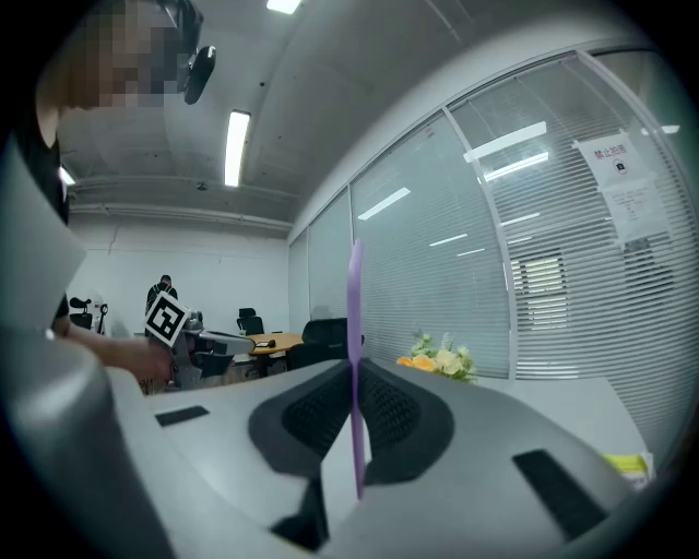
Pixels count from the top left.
Input: Does the camera see point (322,248) from a shorter distance than point (439,261)?
Output: no
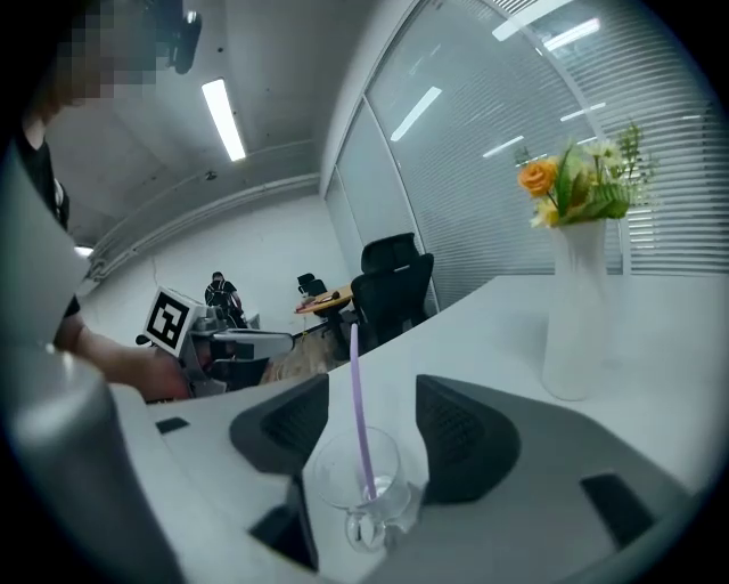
Input: Does the camera see point (396,232) from a shorter distance than point (287,181)?
Output: yes
